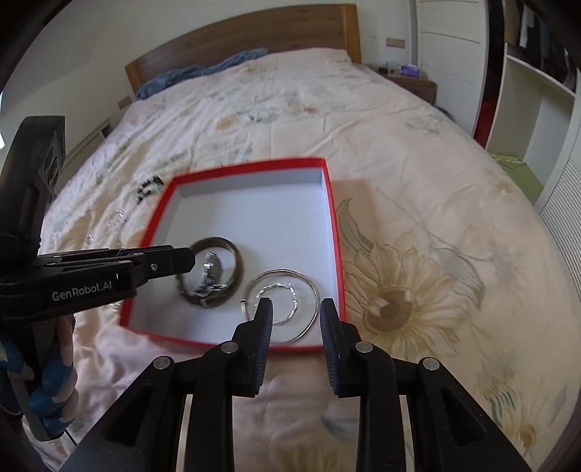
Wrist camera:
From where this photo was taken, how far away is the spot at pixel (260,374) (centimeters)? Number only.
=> 7
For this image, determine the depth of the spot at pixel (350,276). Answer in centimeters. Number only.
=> 20
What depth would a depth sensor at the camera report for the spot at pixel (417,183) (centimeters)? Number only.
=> 24
